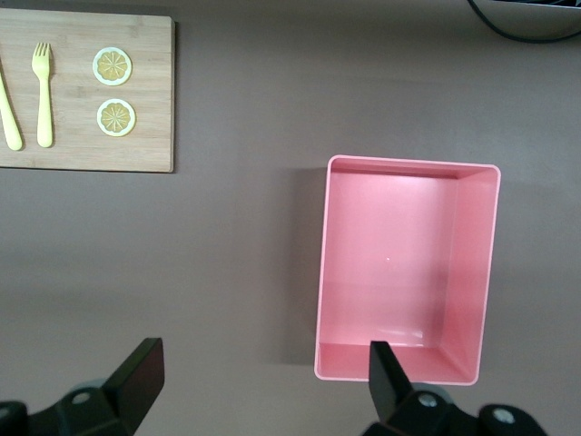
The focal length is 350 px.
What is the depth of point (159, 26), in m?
0.541
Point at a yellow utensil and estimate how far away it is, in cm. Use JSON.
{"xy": [41, 63], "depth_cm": 53.7}
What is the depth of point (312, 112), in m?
0.572
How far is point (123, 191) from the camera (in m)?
0.576
